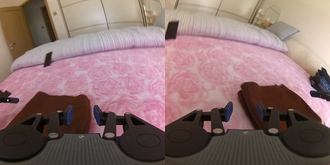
**How far is the pink rose-patterned blanket seen at (196, 71) away from the grey pillow seen at (283, 30)? Report lengths in centimetres. Tell me briefly.**
136.5 centimetres

**How far is point (278, 28) away from point (309, 137)? Report lengths in centimetres. Tell me briefly.**
152.5 centimetres

**How far is point (235, 127) away from point (241, 54)? Report lengths in centimetres. Tell me briefly.**
44.3 centimetres

